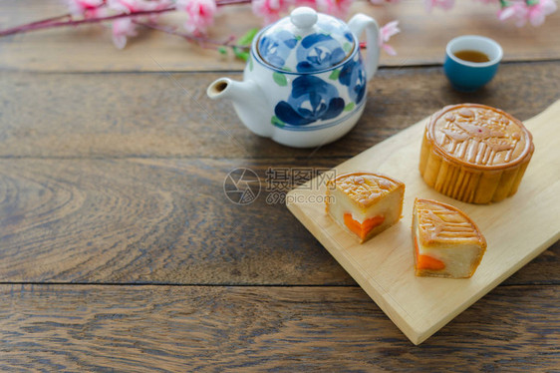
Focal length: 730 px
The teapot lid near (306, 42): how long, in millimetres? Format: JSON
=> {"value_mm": 79}
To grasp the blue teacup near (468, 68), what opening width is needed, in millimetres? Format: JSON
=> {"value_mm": 56}
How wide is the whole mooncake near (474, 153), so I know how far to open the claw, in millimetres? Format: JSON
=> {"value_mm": 78}
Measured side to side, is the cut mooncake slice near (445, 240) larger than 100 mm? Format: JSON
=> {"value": false}
